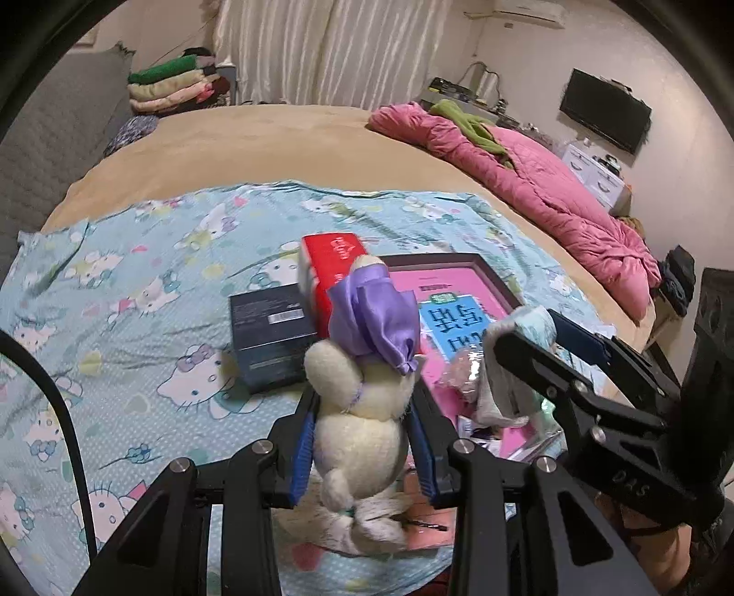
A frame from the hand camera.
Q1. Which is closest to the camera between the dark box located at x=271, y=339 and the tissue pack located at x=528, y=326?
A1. the tissue pack

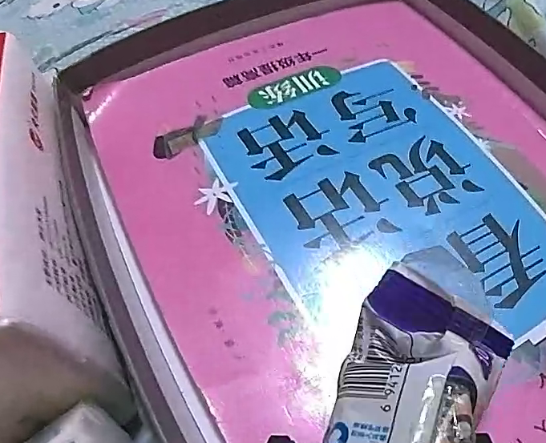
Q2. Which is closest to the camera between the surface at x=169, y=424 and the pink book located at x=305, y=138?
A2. the surface at x=169, y=424

